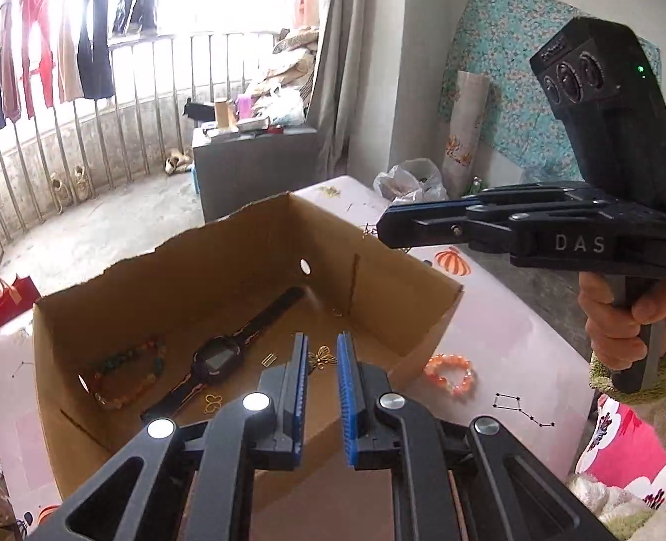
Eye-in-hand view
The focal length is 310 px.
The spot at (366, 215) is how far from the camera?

It's roughly 516 millimeters from the lens.

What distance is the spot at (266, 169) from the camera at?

1260 millimeters from the camera.

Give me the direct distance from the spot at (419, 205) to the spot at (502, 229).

That's roughly 50 millimeters.

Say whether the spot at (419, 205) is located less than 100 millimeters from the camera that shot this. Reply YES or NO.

NO

